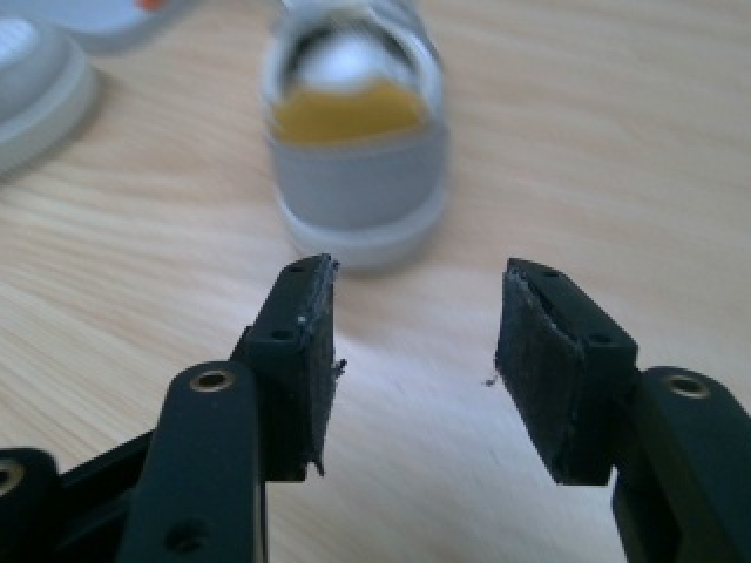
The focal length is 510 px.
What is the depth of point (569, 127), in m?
0.227
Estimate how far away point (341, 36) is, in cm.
14.3
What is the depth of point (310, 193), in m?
0.156
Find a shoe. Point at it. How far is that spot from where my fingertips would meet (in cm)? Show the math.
Where the fingertips would meet: pixel (417, 310), depth: about 11.2 cm
Shoe: pixel (350, 80), depth: about 13.7 cm
Ahead = object depth - fingertip depth = 13.7 - 11.2 = 2.5 cm
Right of the fingertips: about -1.6 cm
Down from the fingertips: about -6.0 cm
Total distance = sqrt(ahead^2 + right^2 + down^2) = sqrt(2.5^2 + (-1.6)^2 + (-6.0)^2) = 6.7 cm
